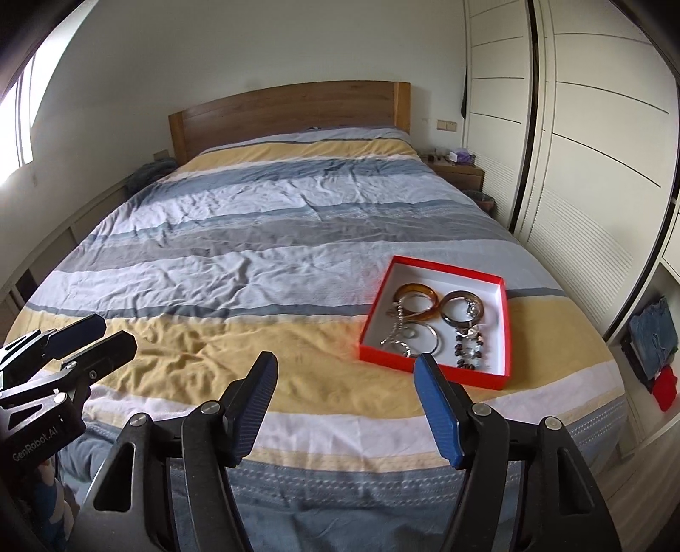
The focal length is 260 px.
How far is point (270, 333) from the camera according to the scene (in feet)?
1.242

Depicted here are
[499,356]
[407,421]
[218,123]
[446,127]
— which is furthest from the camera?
[446,127]

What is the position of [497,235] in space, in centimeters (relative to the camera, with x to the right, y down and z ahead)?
(39.2, -13.9, 58.8)

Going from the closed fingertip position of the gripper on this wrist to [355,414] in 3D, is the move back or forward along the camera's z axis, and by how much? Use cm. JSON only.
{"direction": "forward", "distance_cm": 15.6}

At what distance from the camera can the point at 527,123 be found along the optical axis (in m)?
0.975

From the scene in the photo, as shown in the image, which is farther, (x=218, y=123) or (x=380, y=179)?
(x=218, y=123)

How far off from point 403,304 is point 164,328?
1.365ft

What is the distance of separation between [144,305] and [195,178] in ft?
3.629

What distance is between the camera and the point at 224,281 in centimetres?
48.2

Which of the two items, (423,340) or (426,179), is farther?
(426,179)

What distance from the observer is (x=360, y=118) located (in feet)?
5.208

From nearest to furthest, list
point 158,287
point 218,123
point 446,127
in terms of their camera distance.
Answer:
point 158,287 < point 218,123 < point 446,127

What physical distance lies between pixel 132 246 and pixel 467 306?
950mm

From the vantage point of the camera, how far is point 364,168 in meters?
1.101

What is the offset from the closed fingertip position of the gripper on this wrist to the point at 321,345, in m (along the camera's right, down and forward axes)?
(-0.036, 0.043, 0.234)

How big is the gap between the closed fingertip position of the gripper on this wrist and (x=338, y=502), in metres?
0.193

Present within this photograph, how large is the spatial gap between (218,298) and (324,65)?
1.844 m

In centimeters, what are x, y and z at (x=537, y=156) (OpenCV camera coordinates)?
(104.1, -72.4, 99.9)

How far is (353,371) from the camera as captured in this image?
12.93 inches

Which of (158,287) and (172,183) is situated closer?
(158,287)

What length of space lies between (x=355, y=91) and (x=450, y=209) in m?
1.395

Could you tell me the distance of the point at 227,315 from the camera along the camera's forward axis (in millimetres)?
412

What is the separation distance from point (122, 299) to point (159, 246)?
9.40 inches

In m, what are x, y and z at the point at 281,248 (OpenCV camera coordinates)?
(-0.142, -0.090, 0.559)

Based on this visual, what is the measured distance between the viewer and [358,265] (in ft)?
1.628

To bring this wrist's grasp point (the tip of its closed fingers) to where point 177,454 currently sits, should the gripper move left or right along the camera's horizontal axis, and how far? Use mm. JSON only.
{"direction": "left", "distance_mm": 51}

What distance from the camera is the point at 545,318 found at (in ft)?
1.203
